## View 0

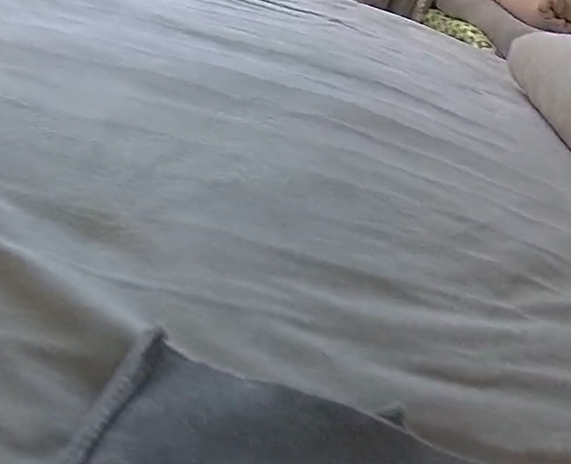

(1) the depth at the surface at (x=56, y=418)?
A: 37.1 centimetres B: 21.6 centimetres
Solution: B: 21.6 centimetres
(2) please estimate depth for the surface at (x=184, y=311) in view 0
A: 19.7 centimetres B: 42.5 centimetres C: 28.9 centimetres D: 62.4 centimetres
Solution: C: 28.9 centimetres
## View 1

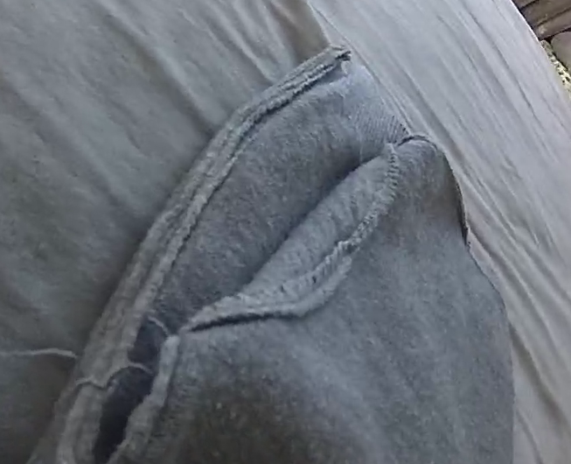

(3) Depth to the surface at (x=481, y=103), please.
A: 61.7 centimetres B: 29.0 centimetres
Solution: A: 61.7 centimetres
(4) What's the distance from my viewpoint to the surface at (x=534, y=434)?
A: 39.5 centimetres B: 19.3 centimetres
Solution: A: 39.5 centimetres
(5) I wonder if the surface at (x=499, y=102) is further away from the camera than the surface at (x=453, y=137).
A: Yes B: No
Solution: A: Yes
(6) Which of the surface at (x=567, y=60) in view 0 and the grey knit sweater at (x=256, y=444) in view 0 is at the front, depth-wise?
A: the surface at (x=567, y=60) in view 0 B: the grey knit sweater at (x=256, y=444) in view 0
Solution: B: the grey knit sweater at (x=256, y=444) in view 0
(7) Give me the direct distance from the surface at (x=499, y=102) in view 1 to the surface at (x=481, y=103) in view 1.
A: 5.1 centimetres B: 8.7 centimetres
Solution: B: 8.7 centimetres
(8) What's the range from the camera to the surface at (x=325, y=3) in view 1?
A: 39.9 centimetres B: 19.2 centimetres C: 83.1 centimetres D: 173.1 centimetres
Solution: A: 39.9 centimetres
